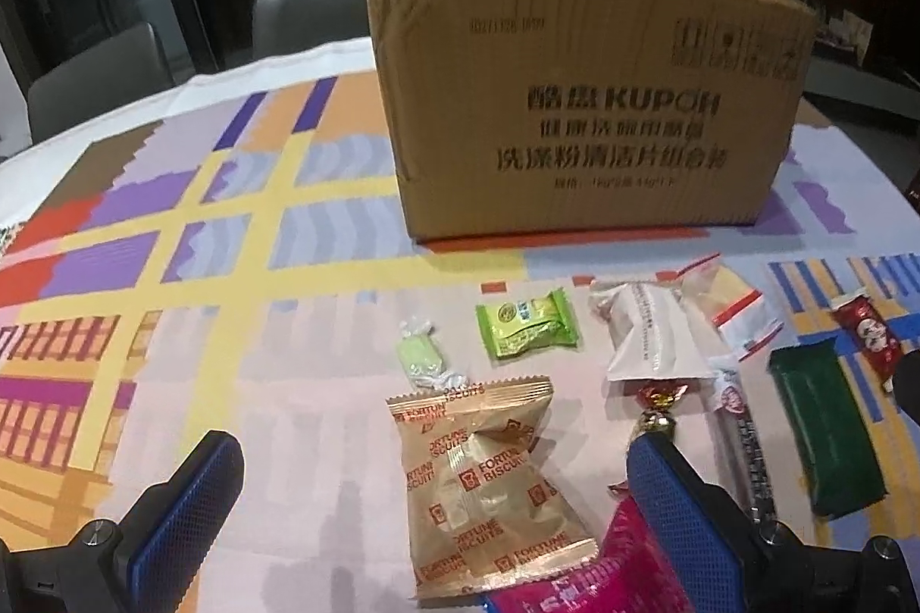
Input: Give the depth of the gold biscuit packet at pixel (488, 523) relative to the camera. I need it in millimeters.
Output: 145 millimeters from the camera.
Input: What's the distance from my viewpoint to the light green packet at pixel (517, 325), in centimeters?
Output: Looks like 21.8 centimeters.
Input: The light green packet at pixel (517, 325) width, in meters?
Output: The light green packet at pixel (517, 325): about 0.024 meters.
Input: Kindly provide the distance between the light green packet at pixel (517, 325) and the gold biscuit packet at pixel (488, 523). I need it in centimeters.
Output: Looks like 9.9 centimeters.
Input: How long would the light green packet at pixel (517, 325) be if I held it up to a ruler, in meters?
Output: I'd put the light green packet at pixel (517, 325) at 0.046 meters.
